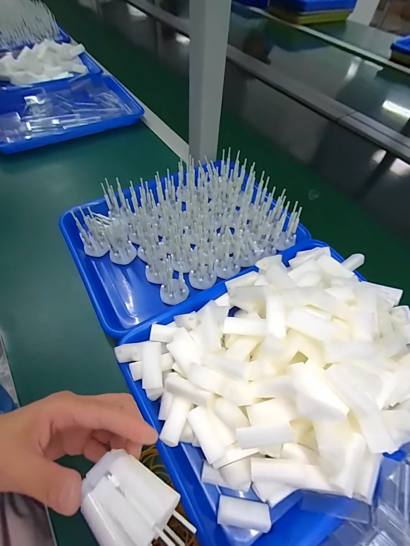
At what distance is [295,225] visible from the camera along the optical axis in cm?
39.6

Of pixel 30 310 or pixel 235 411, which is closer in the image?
pixel 235 411

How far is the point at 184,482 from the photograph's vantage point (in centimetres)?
23.7

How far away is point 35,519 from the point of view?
10.66 inches

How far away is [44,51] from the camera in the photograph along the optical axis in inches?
32.64

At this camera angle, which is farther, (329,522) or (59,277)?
(59,277)

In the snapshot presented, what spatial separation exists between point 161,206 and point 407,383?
1.315 feet

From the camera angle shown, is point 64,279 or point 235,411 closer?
point 235,411

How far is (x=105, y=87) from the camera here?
0.71 meters

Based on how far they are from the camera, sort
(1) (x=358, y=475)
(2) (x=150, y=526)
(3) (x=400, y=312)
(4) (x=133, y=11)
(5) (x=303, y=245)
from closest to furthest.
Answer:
(2) (x=150, y=526)
(1) (x=358, y=475)
(3) (x=400, y=312)
(5) (x=303, y=245)
(4) (x=133, y=11)

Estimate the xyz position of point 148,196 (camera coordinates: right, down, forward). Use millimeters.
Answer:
(-91, -121, 422)

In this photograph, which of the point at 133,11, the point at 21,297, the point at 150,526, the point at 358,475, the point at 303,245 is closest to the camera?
the point at 150,526

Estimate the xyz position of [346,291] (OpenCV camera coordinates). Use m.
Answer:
(0.151, 0.021, 0.285)

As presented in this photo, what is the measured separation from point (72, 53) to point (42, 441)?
105.9cm

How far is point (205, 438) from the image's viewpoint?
0.23 metres

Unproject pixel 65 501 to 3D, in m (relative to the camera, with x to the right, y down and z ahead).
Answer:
(-0.086, 0.142, 0.153)

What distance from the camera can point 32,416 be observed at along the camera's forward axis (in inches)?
7.29

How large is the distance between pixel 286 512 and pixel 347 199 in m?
1.37

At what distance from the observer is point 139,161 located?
62.7 centimetres

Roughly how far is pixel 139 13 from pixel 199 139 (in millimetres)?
1850

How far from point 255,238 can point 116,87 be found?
1.981 ft

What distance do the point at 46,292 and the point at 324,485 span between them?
829mm

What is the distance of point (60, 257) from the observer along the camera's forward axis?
2.441 feet
